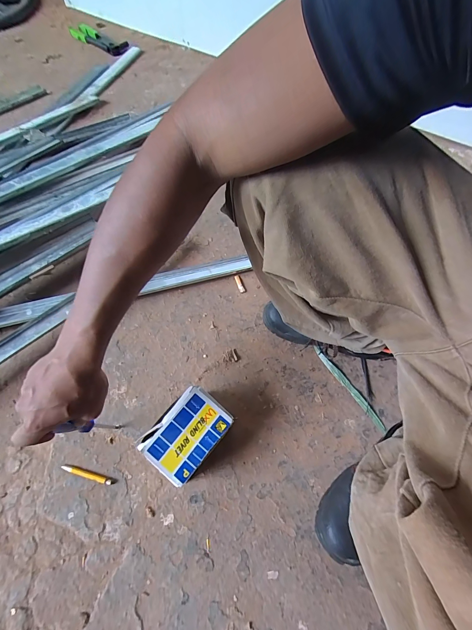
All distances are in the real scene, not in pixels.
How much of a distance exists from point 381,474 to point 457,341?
0.162m

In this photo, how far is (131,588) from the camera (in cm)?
41.7

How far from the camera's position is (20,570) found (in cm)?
42.5

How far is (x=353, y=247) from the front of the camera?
25.8cm

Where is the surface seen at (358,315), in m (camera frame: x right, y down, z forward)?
(0.124, 0.001, 0.290)

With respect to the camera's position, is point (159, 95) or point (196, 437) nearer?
point (196, 437)

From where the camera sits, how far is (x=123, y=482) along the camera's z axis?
1.563ft

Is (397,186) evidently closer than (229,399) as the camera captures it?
Yes

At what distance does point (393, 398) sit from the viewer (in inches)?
21.57

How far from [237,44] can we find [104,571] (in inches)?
25.50

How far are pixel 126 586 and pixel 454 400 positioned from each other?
1.654ft

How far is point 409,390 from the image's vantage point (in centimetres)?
32.0

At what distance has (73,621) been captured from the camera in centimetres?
40.3

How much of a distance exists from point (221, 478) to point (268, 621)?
0.619 ft

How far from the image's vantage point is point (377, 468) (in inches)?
13.19

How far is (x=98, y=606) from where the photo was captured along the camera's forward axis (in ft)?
1.345

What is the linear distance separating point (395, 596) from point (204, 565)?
0.336 metres

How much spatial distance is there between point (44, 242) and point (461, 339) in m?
0.769

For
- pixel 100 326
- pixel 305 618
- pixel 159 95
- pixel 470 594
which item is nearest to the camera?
pixel 470 594

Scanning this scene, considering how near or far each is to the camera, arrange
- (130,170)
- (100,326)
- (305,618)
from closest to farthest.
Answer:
(130,170), (100,326), (305,618)

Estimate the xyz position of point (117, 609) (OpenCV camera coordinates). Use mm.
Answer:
(-169, 419, 408)

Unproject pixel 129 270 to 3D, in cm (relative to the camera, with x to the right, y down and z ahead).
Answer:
(-10.0, -4.1, 26.8)

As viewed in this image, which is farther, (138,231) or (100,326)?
(100,326)
